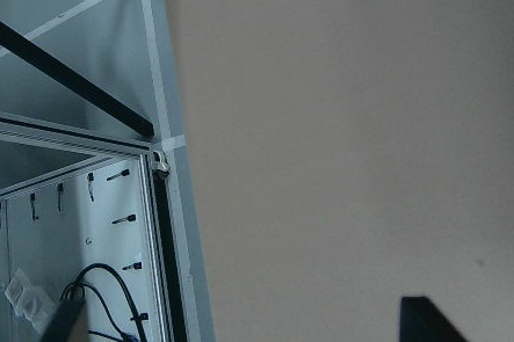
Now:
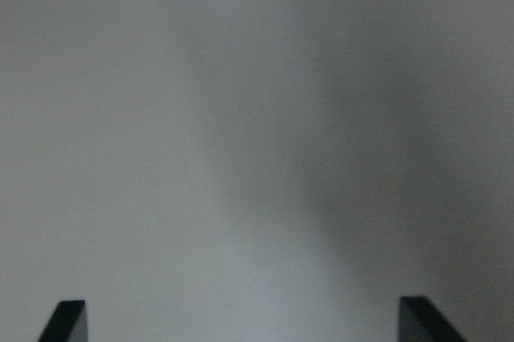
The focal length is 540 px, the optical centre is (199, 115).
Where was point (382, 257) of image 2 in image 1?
out of view
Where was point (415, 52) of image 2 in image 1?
out of view
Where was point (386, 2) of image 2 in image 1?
out of view
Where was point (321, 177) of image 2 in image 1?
out of view
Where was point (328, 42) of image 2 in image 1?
out of view
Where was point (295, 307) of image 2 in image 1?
out of view
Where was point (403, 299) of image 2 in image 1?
on the gripper
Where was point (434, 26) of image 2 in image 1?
out of view
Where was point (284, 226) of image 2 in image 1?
out of view
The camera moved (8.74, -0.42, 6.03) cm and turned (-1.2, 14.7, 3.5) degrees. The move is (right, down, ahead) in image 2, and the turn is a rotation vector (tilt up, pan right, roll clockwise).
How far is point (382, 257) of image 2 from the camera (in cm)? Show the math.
In image 1: out of view, so can't triangulate
Depth ≈ 39.5 cm
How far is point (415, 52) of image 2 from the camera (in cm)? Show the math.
In image 1: out of view, so can't triangulate
Depth ≈ 42.0 cm
